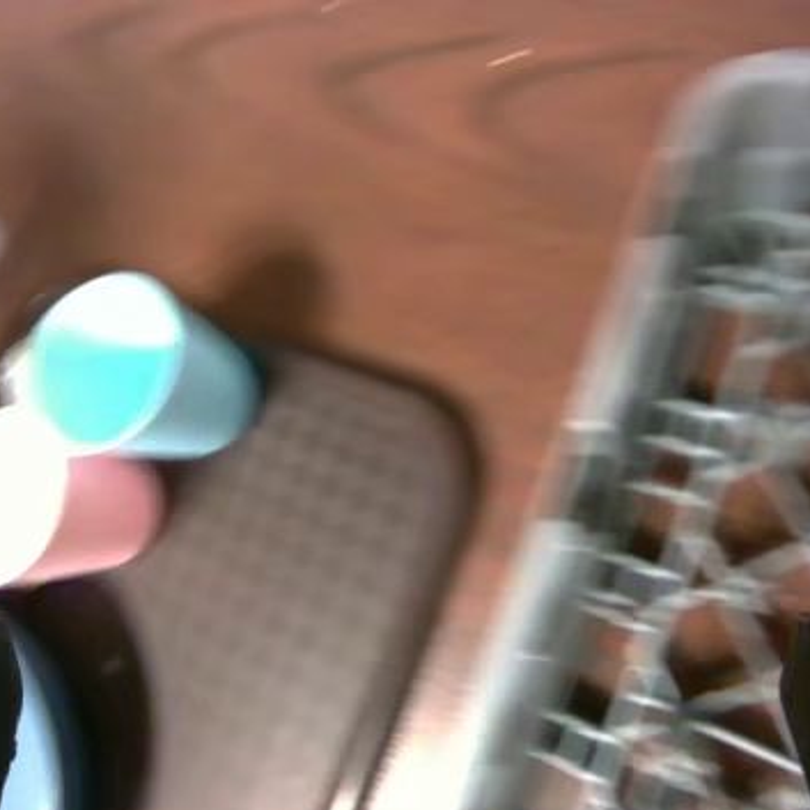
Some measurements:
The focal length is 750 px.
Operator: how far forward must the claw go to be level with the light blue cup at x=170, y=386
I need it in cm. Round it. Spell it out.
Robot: Twenty-one centimetres
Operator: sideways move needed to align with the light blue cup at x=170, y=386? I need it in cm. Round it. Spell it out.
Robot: Left ten centimetres
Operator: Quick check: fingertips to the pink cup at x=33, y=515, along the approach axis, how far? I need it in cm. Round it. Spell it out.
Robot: Twenty centimetres
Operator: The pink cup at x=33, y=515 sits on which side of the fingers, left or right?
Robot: Left
